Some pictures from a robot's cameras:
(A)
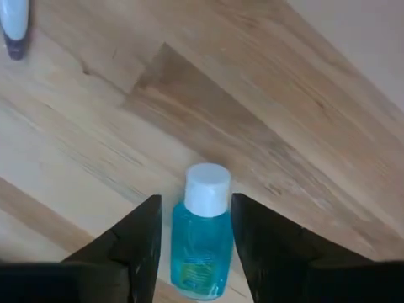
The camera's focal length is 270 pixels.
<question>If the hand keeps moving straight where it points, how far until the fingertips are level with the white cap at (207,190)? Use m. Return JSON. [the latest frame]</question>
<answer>{"estimate_m": 0.024}</answer>
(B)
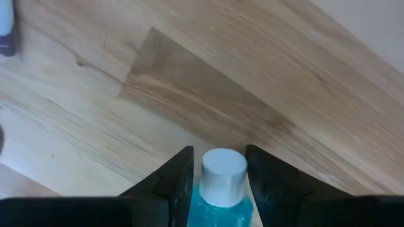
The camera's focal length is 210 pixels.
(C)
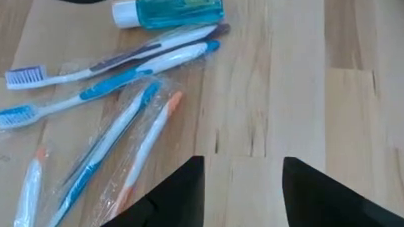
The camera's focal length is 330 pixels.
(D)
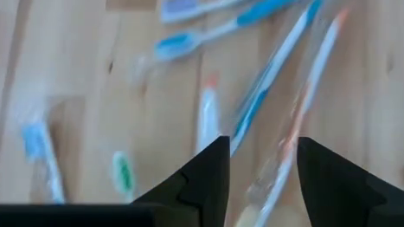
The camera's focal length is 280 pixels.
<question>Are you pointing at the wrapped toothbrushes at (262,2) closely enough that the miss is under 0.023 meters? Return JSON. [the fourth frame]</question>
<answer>{"estimate": false}</answer>
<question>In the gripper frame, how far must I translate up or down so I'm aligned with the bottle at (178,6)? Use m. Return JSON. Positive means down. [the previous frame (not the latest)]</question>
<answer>{"down_m": -0.045}</answer>
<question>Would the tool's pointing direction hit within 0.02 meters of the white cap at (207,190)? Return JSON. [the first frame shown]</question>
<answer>{"estimate": true}</answer>
